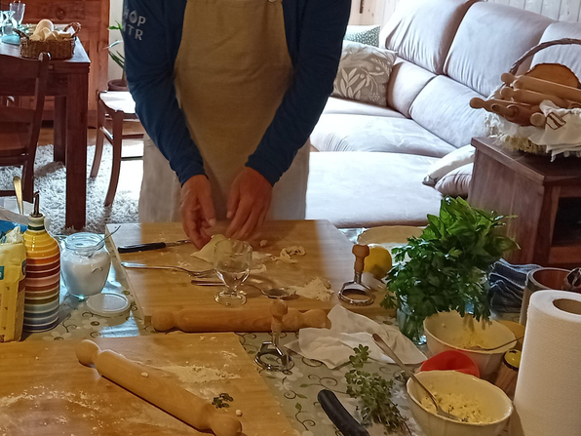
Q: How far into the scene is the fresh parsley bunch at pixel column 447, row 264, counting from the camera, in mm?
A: 2328 millimetres, roughly.
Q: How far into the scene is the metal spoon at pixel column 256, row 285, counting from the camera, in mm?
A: 2582 millimetres, roughly.
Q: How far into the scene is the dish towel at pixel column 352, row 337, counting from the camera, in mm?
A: 2384 millimetres, roughly.
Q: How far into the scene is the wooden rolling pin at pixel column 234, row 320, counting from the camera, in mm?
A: 2400 millimetres, roughly.
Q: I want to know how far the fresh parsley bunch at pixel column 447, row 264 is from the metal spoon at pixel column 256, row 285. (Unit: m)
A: I get 0.442 metres.
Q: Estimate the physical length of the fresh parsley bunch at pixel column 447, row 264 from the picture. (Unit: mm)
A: About 288 millimetres.
